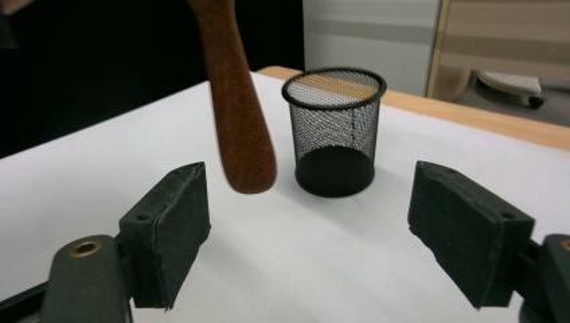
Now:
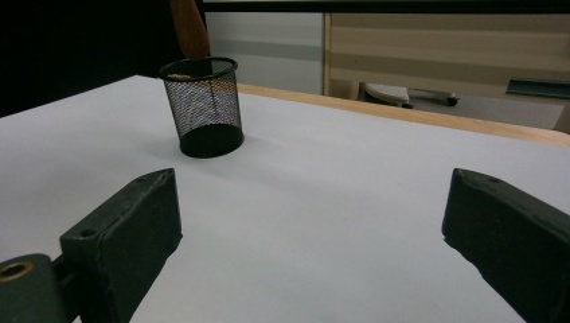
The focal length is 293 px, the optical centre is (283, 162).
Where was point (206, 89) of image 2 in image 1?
[346, 120]
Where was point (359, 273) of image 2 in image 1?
out of view
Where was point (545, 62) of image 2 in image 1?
out of view
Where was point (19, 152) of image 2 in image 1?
[133, 161]
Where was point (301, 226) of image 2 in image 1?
out of view
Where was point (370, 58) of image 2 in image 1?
[498, 42]
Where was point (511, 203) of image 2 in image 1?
on the gripper
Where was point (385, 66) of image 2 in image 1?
[519, 52]
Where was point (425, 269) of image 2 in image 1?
out of view
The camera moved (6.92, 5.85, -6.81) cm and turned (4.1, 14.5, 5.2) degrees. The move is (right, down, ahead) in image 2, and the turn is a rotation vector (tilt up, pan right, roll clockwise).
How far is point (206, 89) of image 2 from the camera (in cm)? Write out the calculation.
Same point in image 1: (346, 120)
Lens distortion: small
Without the rotation = (346, 120) rotated by (-4.1, -14.5, -5.2) degrees = (268, 140)
Disparity in x = 268 - 206 = 62 px
Pixels from centre = 268 - 283 = -15 px
Depth = (focal length · move right - pixels from centre · move ahead) / disparity = (293 · 6.92 - (-15) · (-6.81)) / 62 = (2027.56 - 102.15) / 62 = 1925.41 / 62 = 31.1 cm
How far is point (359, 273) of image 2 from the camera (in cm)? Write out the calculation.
Same point in image 1: out of view, so can't triangulate
Estimated depth ≈ 20.8 cm
